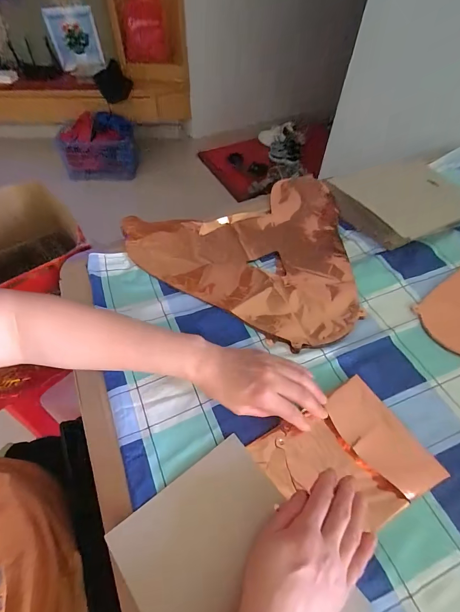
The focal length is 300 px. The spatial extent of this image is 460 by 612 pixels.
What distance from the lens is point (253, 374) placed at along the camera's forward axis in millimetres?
309

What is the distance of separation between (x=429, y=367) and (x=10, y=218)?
871 mm

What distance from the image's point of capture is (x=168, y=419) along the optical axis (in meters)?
0.350

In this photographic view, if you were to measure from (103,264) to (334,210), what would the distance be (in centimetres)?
42.2

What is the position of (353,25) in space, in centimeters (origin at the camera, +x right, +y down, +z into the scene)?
(11.3, -25.8, 31.8)

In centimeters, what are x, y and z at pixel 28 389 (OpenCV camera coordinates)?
(-47.1, 19.8, 66.5)

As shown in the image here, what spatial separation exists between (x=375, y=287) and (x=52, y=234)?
687 millimetres

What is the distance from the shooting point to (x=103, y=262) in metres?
0.511

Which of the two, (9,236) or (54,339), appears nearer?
(54,339)

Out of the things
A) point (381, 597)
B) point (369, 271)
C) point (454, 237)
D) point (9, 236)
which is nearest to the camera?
point (381, 597)

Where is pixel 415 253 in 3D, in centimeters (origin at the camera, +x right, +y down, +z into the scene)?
(30.4, -8.2, 53.0)

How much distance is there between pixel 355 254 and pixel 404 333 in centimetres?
16.1

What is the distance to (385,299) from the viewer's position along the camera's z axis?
472 millimetres

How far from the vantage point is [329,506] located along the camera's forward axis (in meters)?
0.275

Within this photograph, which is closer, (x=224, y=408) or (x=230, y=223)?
(x=224, y=408)

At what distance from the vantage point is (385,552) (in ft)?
0.903

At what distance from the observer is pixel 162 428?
34.2cm

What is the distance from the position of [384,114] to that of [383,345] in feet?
1.113

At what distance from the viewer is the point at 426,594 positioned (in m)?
0.257

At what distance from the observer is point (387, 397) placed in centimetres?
37.6

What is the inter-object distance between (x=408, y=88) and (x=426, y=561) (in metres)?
0.562

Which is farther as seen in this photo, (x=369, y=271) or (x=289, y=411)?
(x=369, y=271)

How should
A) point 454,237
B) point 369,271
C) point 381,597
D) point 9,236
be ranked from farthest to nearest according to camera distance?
point 9,236 > point 454,237 > point 369,271 > point 381,597
